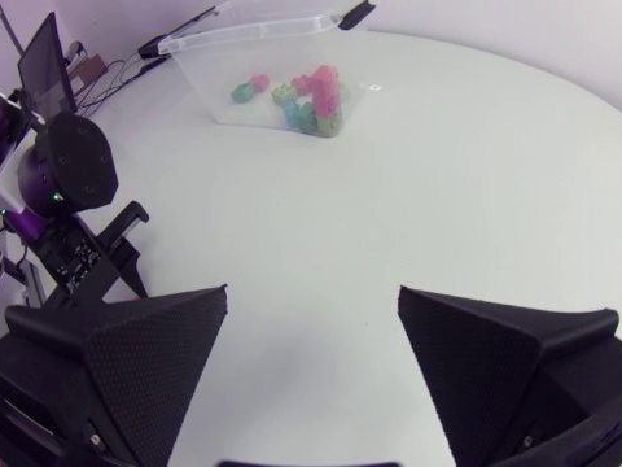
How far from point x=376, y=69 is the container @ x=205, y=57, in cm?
about 31 cm
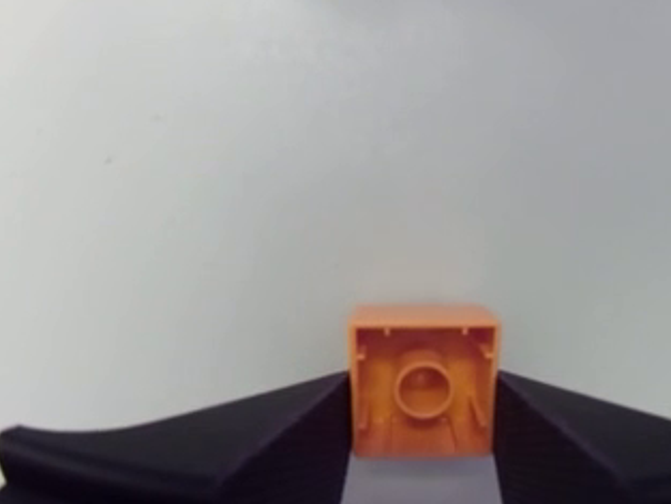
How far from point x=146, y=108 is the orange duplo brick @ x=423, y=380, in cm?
about 10 cm
